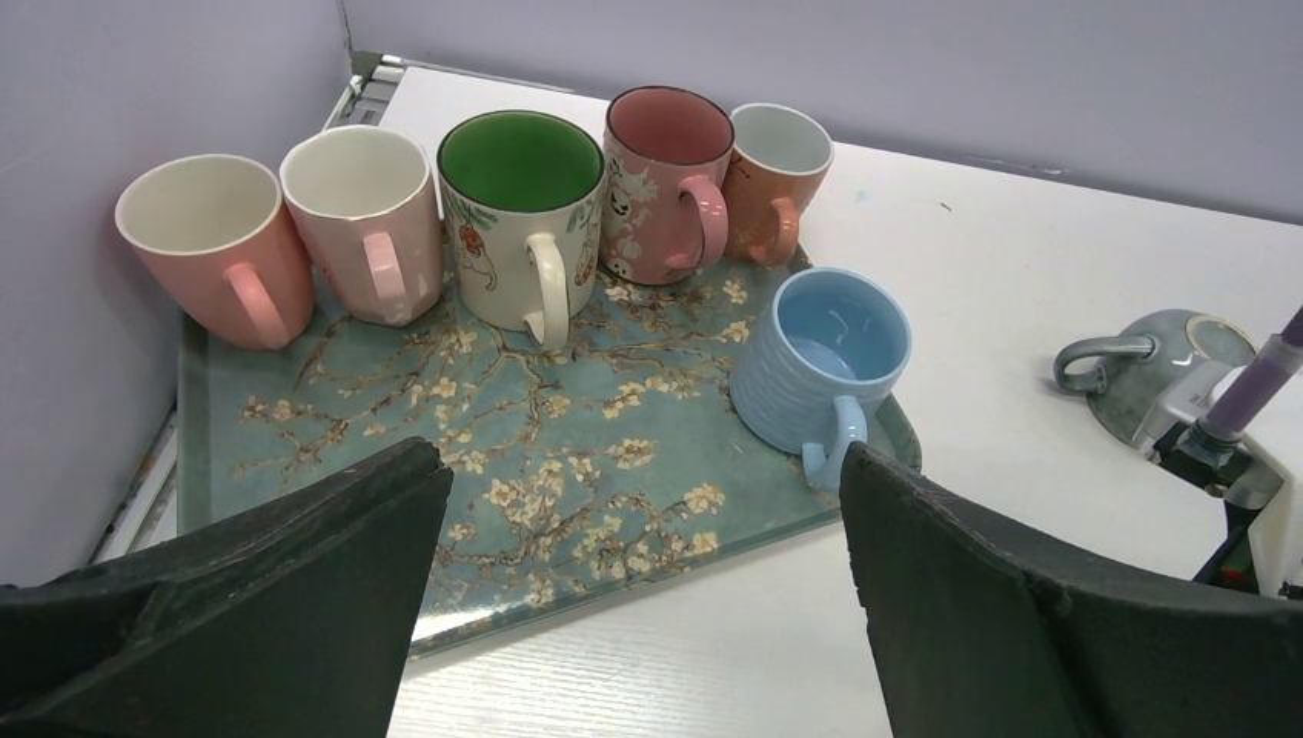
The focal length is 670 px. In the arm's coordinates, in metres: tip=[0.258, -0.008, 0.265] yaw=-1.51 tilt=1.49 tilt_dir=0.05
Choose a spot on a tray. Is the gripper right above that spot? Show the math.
Tray: pixel (621, 485)
Going straight down, the gripper lands at: (583, 674)
Gap right in the image ≈ 0.015 m
Gap up in the image ≈ 0.111 m
Image right, in the arm's axes = (cos(yaw), sin(yaw)) = (cos(-1.51), sin(-1.51)) = (0.061, -0.998)
Image up, in the arm's axes = (-sin(yaw), cos(yaw)) = (0.998, 0.061)
Move = gap right × image right + gap up × image up = 0.015 × (0.061, -0.998) + 0.111 × (0.998, 0.061) = (0.112, -0.008) m
New position = tip + move = (0.258, -0.008) + (0.112, -0.008) = (0.370, -0.016) m
Length of the move = √(0.112² + (-0.008)²) = 0.112 m
Lined up (within 0.02 m)? 0.112 ≥ 0.02, so no
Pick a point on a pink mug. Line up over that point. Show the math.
Pink mug: pixel (667, 126)
Going straight down, the gripper lands at: (583, 674)
Gap right in the image ≈ 0.027 m
Gap up in the image ≈ 0.335 m
Image right, in the arm's axes = (cos(yaw), sin(yaw)) = (cos(-1.51), sin(-1.51)) = (0.061, -0.998)
Image up, in the arm's axes = (-sin(yaw), cos(yaw)) = (0.998, 0.061)
Move = gap right × image right + gap up × image up = 0.027 × (0.061, -0.998) + 0.335 × (0.998, 0.061) = (0.336, -0.007) m
New position = tip + move = (0.258, -0.008) + (0.336, -0.007) = (0.594, -0.015) m
Length of the move = √(0.336² + (-0.007)²) = 0.336 m
Lined up to begin with (within 0.02 m)? 0.336 ≥ 0.02, so no
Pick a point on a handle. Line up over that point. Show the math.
Handle: pixel (821, 465)
Going straight down, the gripper lands at: (583, 674)
Gap right in the image ≈ 0.138 m
Gap up in the image ≈ 0.122 m
Image right, in the arm's axes = (cos(yaw), sin(yaw)) = (cos(-1.51), sin(-1.51)) = (0.061, -0.998)
Image up, in the arm's axes = (-sin(yaw), cos(yaw)) = (0.998, 0.061)
Move = gap right × image right + gap up × image up = 0.138 × (0.061, -0.998) + 0.122 × (0.998, 0.061) = (0.130, -0.130) m
New position = tip + move = (0.258, -0.008) + (0.130, -0.130) = (0.388, -0.138) m
Length of the move = √(0.130² + (-0.130)²) = 0.184 m
Lined up to begin with (within 0.02 m)? 0.184 ≥ 0.02, so no
